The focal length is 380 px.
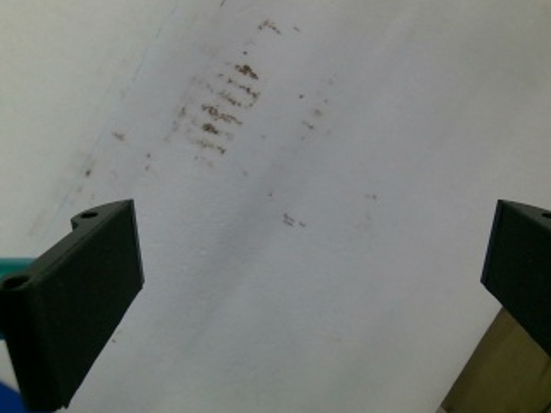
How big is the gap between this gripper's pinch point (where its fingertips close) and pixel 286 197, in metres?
0.140

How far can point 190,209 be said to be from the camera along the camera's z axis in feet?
0.825

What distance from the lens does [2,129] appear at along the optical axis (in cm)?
24.5

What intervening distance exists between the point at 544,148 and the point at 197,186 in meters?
0.242

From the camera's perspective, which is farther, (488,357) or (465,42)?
(488,357)

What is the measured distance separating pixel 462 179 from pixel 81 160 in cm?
25.8

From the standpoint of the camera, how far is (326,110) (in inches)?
9.85

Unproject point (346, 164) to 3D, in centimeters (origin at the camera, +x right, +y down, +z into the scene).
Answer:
(4.8, -2.9, 25.3)

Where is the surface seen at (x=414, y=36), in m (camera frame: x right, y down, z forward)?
(0.093, -0.114, 0.249)

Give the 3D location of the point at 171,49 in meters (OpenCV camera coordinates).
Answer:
(-0.068, -0.104, 0.245)

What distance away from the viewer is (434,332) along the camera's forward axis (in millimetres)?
262

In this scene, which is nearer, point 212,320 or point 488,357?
point 212,320

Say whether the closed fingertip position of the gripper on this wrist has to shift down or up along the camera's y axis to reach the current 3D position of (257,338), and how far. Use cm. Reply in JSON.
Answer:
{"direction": "down", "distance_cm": 8.3}

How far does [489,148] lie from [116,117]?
0.254 meters

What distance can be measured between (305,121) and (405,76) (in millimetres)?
74

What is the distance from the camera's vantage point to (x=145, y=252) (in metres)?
0.252

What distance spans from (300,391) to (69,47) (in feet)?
0.917

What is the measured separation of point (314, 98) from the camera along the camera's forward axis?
0.250 metres

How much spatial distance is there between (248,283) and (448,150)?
164 mm

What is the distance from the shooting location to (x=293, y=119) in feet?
0.820

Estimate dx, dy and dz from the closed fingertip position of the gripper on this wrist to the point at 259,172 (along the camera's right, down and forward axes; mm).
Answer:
(-22, -30, 138)

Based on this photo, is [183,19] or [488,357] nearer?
[183,19]

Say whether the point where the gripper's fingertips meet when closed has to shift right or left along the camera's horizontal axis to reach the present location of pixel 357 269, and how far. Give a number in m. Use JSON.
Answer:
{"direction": "right", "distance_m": 0.046}

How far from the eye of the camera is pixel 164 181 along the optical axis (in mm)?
250

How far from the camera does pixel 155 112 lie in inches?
9.74
